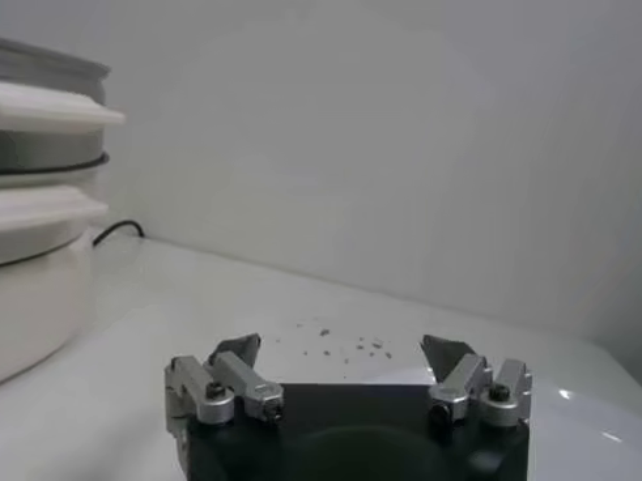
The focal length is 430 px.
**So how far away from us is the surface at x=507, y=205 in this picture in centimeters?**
Around 51.5 cm.

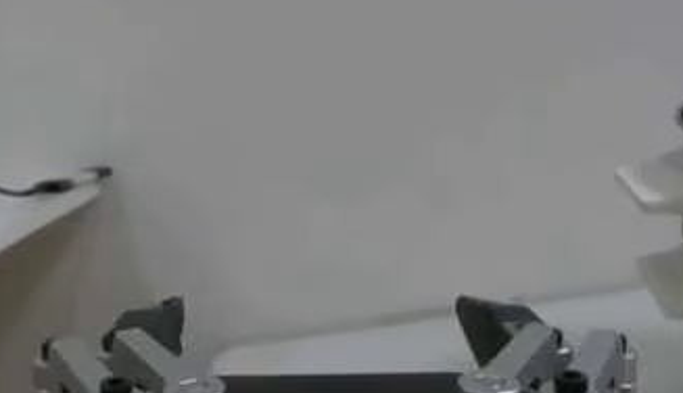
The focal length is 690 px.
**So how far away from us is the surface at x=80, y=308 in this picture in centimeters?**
Around 77.4 cm.

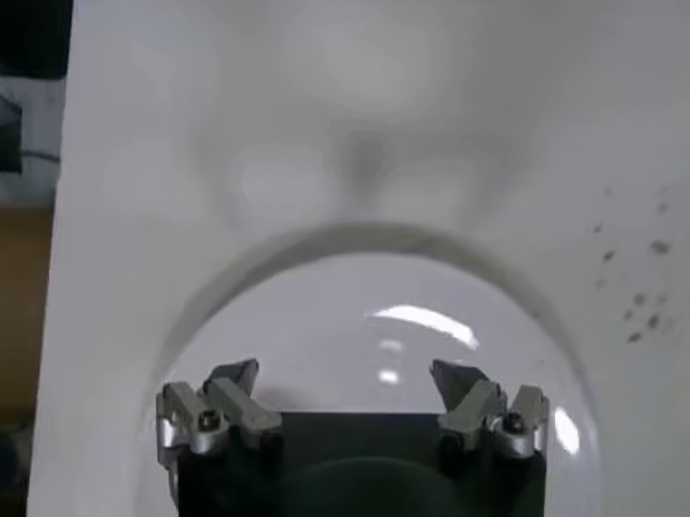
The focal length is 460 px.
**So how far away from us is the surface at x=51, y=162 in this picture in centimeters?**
Around 77.3 cm.

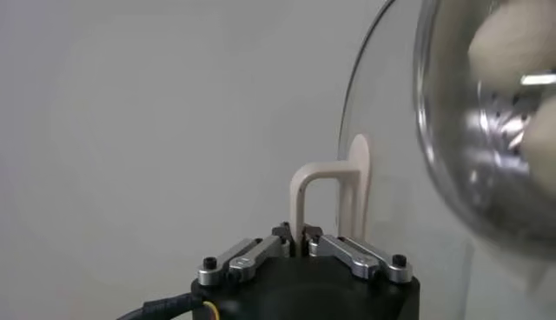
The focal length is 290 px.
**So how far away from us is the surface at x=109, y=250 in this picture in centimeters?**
Around 60.8 cm.

